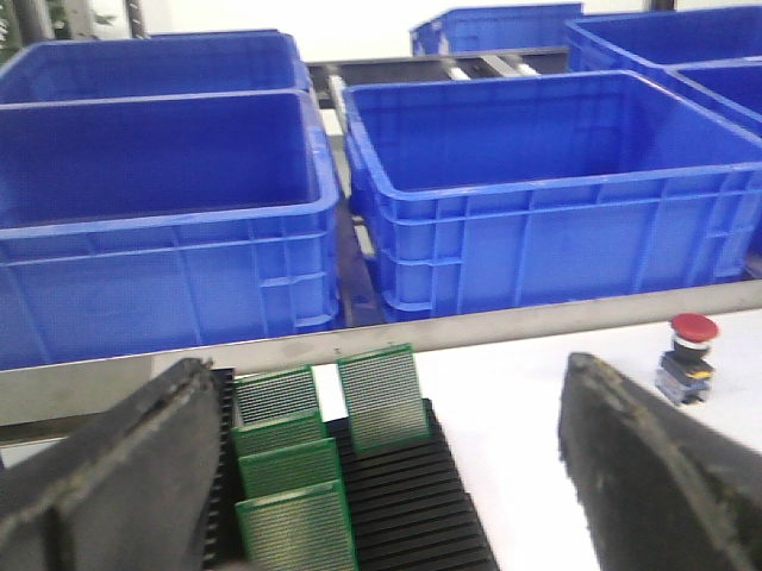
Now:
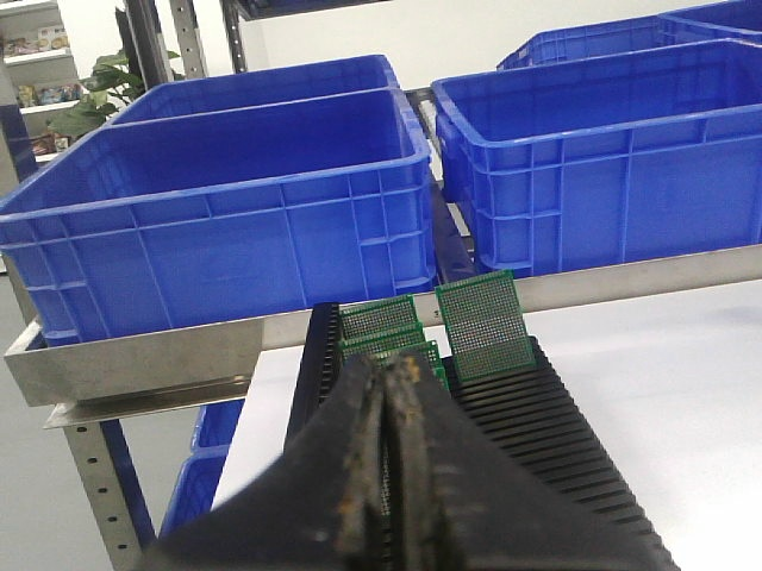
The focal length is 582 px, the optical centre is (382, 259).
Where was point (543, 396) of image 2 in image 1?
[434, 477]
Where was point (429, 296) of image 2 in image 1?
[330, 335]
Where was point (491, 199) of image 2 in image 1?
[396, 244]
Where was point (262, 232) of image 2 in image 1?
[153, 270]
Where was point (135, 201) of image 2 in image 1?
[3, 237]
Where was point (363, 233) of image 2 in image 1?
[264, 274]
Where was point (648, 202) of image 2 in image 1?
[543, 253]
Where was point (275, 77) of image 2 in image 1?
[173, 49]
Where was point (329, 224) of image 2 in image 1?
[227, 264]
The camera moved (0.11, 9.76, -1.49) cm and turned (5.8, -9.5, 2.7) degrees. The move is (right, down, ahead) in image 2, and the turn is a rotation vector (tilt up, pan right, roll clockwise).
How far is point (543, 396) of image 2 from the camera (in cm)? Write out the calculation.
Match in image 1: (434, 477)
Lens distortion: small
Without the rotation = (434, 477) rotated by (-5.8, 9.5, -2.7) degrees = (551, 550)
Parallax in y = 550 - 396 = 154 px
Pixels from centre = 550 - 259 = 291 px
Depth = (focal length * move down - pixels from centre * move ahead) / parallax = (582 * 9.76 - 291 * (-1.49)) / 154 = (5680.32 - (-433.59)) / 154 = 6113.91 / 154 = 39.7 cm
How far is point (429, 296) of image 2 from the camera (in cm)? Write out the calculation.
Match in image 1: (330, 335)
Lens distortion: small
Without the rotation = (330, 335) rotated by (-5.8, 9.5, -2.7) degrees = (432, 396)
Parallax in y = 396 - 296 = 100 px
Pixels from centre = 396 - 259 = 137 px
Depth = (focal length * move down - pixels from centre * move ahead) / parallax = (582 * 9.76 - 137 * (-1.49)) / 100 = (5680.32 - (-204.13)) / 100 = 5884.45 / 100 = 58.8 cm
